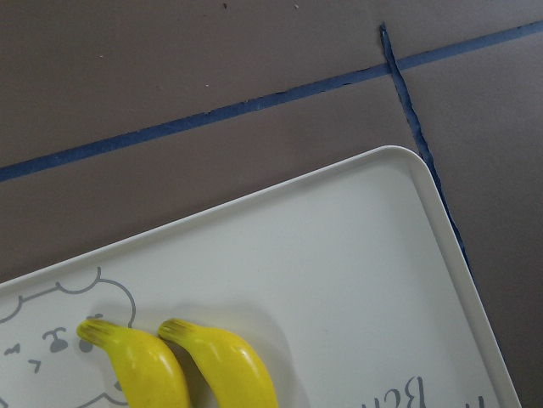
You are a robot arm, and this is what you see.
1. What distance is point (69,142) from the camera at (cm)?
29.2 cm
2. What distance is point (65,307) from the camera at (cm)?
27.8 cm
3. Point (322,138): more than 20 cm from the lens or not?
yep
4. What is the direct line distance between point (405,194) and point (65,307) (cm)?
27.4 cm
